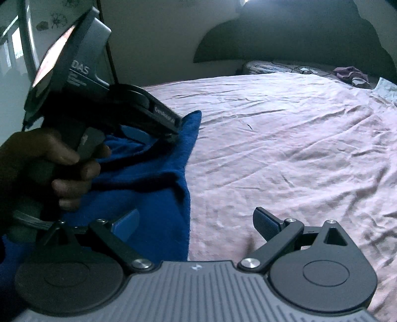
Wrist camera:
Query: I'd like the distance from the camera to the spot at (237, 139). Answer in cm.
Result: 28.1 cm.
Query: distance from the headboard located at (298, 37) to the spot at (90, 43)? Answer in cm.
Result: 159.0 cm.
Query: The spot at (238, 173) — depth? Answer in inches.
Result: 8.7 in.
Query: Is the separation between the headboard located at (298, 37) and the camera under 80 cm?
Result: No.
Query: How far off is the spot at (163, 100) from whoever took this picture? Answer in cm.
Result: 50.4 cm.
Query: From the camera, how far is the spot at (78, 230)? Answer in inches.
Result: 3.1 in.
